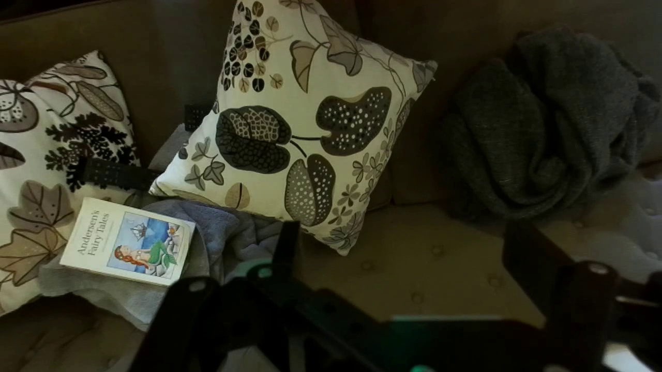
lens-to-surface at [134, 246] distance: 70.4 cm
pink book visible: no
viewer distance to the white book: 70.3 cm
